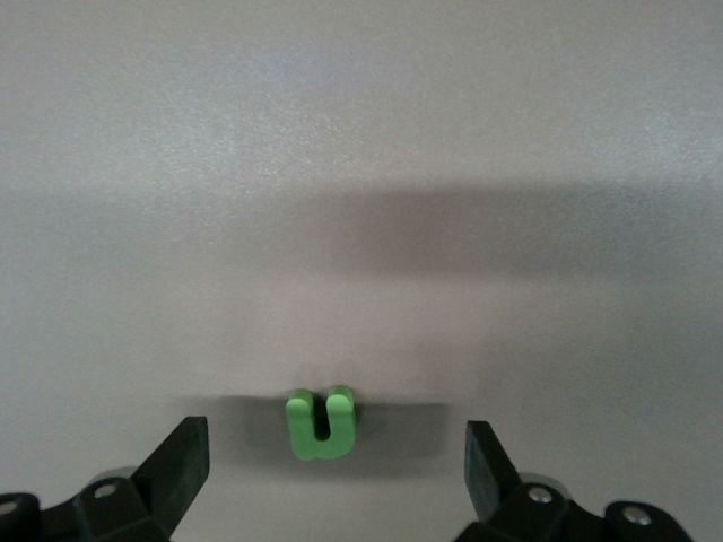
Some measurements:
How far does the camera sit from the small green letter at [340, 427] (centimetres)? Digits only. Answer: 16
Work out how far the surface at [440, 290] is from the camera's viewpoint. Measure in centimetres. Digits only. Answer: 15
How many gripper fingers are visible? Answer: Two fingers.
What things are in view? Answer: A green U-shaped letter on a plain grey surface, with two black gripper fingers at the bottom edge.
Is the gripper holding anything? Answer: No, it's empty.
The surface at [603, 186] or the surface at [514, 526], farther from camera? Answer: surface at [603, 186]
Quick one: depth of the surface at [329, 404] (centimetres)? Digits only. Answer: 16
